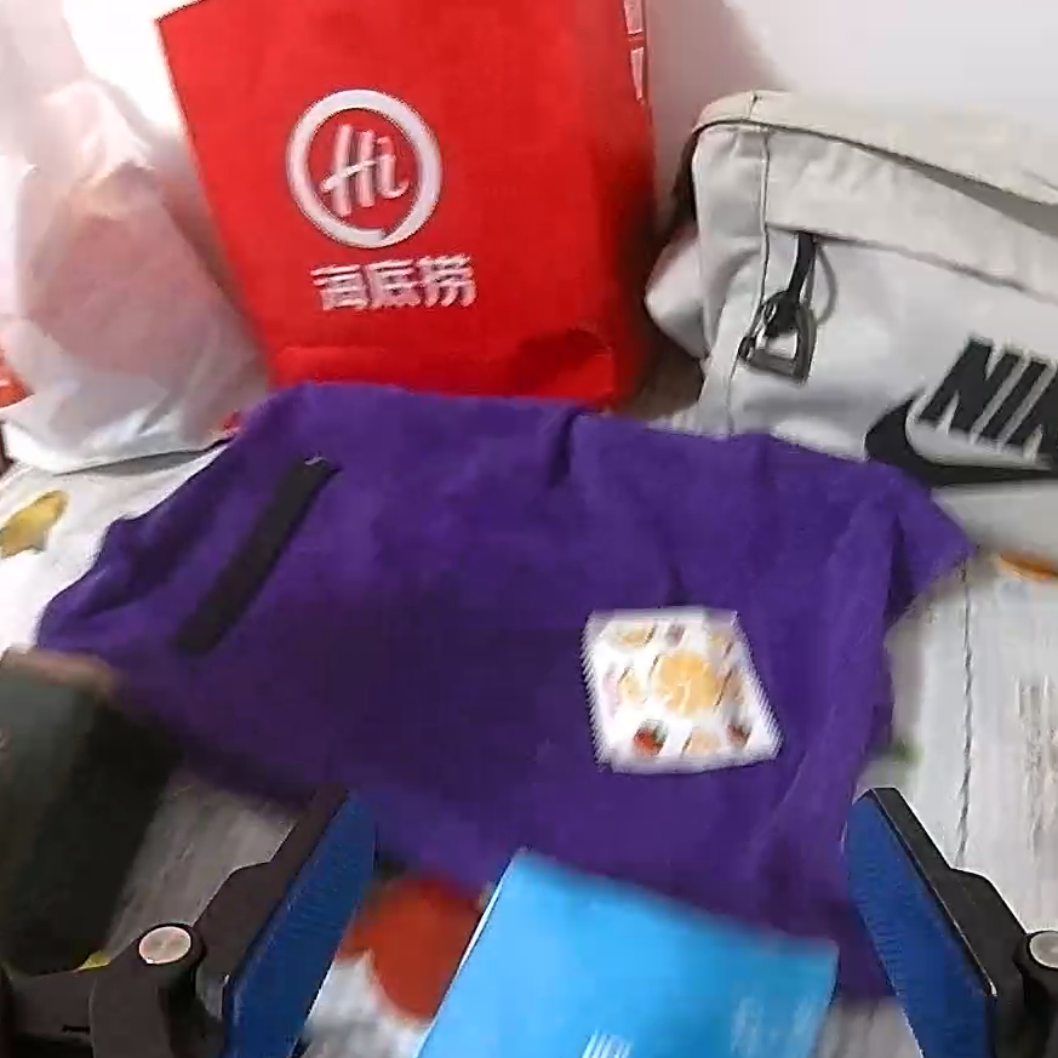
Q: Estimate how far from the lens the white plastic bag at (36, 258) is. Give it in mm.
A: Looks like 289 mm.
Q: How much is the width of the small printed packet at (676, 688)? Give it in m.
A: Approximately 0.063 m.
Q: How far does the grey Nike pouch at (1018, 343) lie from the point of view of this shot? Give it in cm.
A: It's 25.4 cm away.
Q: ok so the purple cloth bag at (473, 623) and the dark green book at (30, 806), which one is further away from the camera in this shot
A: the purple cloth bag
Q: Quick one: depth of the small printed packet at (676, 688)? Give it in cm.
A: The small printed packet at (676, 688) sits about 27.1 cm away.
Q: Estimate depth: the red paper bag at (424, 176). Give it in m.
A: The camera is 0.301 m from the red paper bag at (424, 176).
